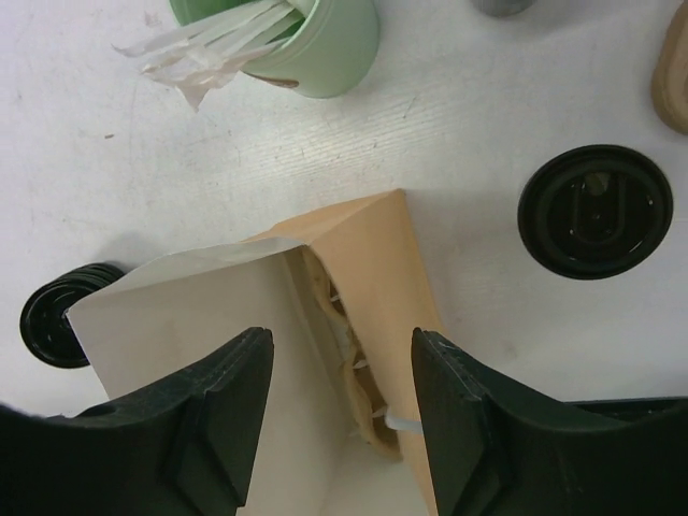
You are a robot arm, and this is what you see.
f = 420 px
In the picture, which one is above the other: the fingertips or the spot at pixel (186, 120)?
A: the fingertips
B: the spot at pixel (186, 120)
B
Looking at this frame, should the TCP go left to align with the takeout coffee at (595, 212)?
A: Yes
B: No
B
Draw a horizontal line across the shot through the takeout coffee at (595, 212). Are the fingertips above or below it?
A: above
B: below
B
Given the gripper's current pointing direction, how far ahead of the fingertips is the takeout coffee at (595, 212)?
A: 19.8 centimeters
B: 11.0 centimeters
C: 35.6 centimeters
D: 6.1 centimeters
B
